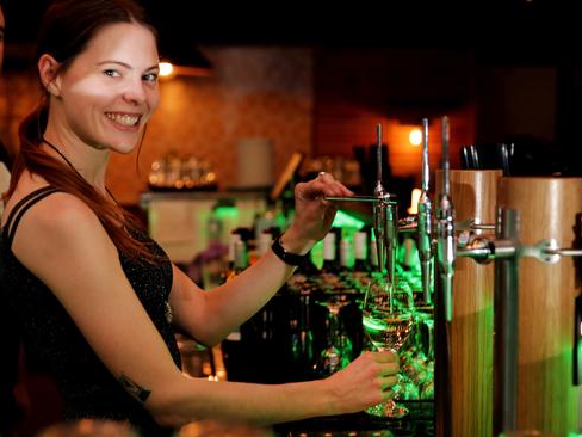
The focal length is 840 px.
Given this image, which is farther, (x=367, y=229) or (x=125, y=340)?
(x=367, y=229)

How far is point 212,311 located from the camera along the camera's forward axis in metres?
2.01

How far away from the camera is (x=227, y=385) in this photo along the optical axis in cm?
145

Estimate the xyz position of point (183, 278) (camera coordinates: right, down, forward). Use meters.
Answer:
(-0.26, 0.14, 2.02)

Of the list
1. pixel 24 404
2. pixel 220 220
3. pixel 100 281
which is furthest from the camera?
pixel 220 220

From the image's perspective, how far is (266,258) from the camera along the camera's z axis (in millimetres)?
1996

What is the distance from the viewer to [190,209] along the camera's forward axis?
249 inches

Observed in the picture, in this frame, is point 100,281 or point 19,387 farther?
point 19,387

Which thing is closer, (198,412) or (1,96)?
(198,412)

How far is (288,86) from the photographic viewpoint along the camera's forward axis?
7.33 m

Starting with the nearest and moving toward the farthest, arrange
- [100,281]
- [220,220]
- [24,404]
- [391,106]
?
[100,281], [24,404], [220,220], [391,106]

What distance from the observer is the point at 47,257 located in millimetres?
1458

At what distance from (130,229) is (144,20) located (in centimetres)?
42

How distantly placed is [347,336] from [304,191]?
0.57 metres

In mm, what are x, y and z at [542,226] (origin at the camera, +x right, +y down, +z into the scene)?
(378, 12, 1289)

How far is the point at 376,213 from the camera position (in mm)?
1615

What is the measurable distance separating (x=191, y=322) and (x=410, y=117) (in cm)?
560

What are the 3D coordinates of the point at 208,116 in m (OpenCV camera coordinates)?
(-0.72, -0.89, 7.29)

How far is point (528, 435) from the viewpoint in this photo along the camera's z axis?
1051 millimetres

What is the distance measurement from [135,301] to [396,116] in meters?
6.09

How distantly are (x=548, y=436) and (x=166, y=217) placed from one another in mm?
5396

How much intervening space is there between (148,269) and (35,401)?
3586 mm

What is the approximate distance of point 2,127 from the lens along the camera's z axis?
694 centimetres
